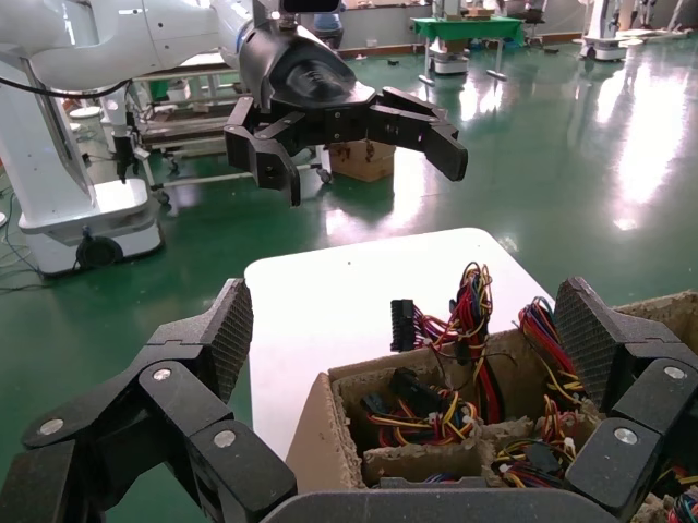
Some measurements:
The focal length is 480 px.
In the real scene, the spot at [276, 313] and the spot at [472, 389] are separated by 0.487 meters, point to point.
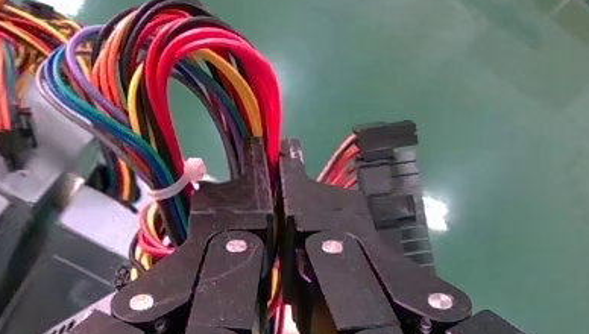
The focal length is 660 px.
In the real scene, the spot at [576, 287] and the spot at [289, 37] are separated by 1.406 meters, point to point.
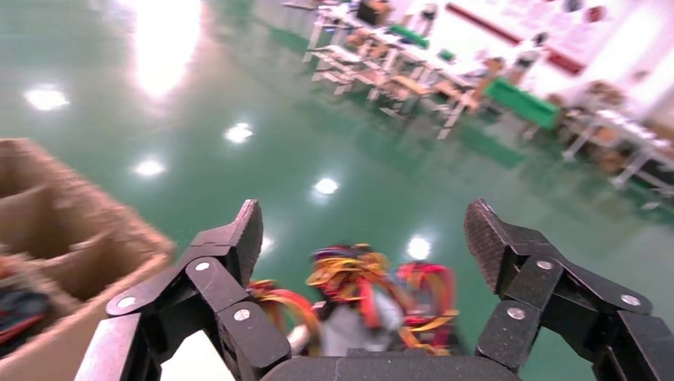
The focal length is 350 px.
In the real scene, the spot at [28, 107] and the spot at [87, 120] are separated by 0.235 meters, point to point.
